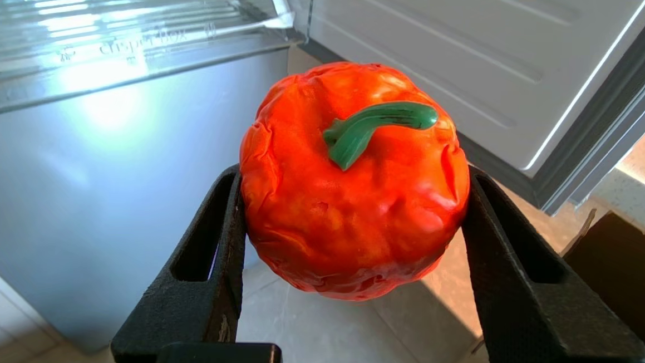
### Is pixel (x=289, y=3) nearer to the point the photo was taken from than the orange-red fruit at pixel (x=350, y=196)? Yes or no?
no

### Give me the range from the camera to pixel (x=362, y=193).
0.09 metres

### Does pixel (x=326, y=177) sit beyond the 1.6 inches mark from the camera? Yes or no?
yes

